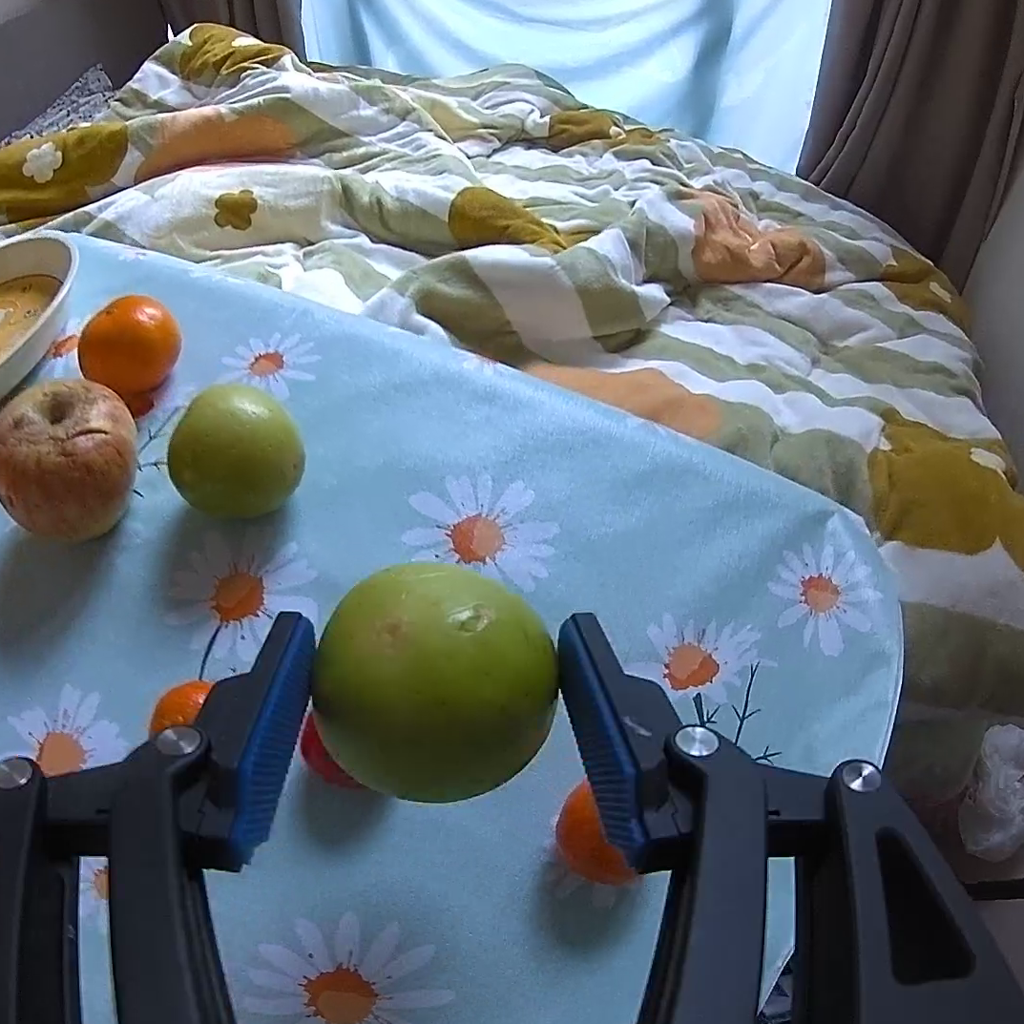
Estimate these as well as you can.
1. How wide is the green fruit at column 432, row 667 where the fingers would close on it, in m?
0.05 metres
2. Depth estimate for the blanket at column 660, row 276, please. Give it in m.
0.63 metres
3. i need the depth for the green fruit at column 432, row 667
Give it in m.
0.10 metres
4. how far apart the green fruit at column 432, row 667 and the blanket at column 660, row 276
Give it in m.
0.66 metres
